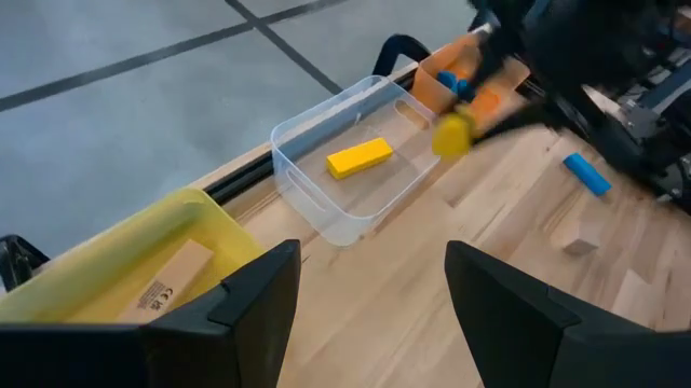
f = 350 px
In a straight line, how far is the yellow bar from the fingertips? Tell me briefly. From the end effector fingertips to the yellow bar it is 349 mm.
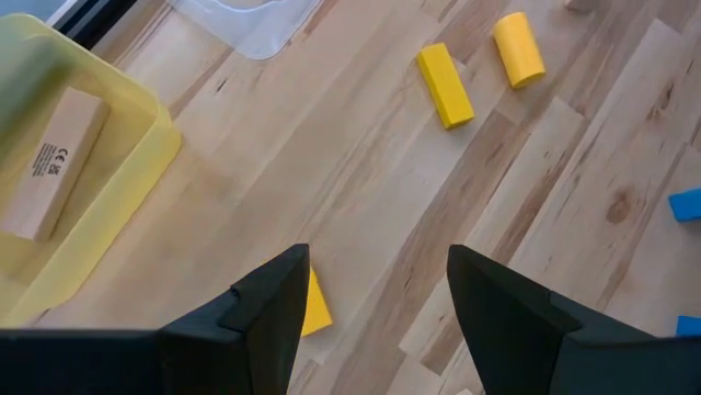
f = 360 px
In a straight line, how far is the small yellow block at [314, 305] from the fingertips? Tell me briefly. From the end effector fingertips to the small yellow block at [314, 305] it is 188 mm.
